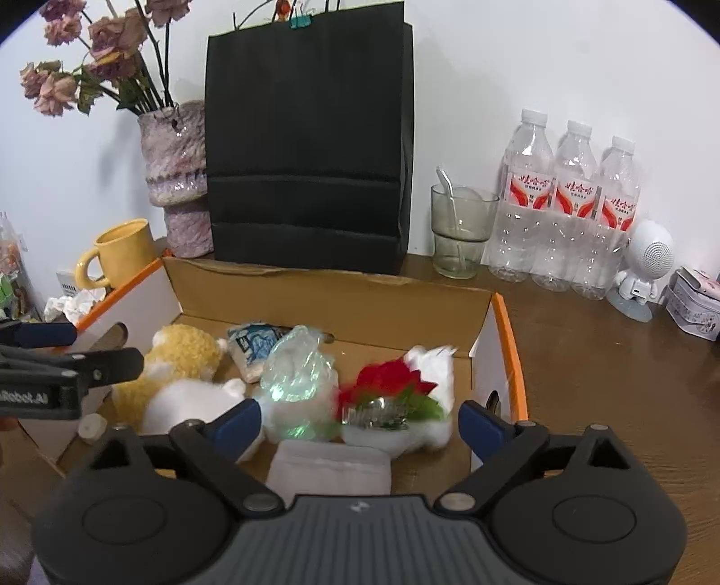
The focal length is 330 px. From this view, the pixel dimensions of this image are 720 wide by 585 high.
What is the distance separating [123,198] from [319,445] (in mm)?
738

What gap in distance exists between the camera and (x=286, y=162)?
343mm

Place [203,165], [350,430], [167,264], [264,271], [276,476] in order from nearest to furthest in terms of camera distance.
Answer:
[276,476] → [350,430] → [264,271] → [167,264] → [203,165]

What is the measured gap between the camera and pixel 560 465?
0.251 ft

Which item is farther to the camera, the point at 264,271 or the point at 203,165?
the point at 203,165

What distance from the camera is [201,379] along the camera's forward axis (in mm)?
217

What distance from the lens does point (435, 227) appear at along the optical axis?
1.295ft

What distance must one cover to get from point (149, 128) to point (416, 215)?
0.406m

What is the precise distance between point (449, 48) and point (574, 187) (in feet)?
0.766

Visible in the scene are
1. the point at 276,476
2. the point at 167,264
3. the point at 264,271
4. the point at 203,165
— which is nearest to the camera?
the point at 276,476

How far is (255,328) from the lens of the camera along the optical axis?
291mm

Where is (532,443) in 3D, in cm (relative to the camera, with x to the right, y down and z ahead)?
(4.5, 3.1, 7.6)

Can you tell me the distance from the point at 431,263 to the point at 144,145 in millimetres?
453

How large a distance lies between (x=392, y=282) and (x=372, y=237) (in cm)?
12.0

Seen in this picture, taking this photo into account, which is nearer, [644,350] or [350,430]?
[350,430]

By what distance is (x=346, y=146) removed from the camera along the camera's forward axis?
1.034ft

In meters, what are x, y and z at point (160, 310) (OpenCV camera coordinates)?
(-0.211, -0.015, 0.307)

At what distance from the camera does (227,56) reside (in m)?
0.280

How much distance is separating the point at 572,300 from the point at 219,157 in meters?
0.493

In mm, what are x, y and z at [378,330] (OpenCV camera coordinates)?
(15, 5, 294)

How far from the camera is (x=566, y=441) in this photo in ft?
0.256

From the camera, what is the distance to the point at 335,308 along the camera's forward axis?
0.950 ft

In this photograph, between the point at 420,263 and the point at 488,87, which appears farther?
the point at 420,263
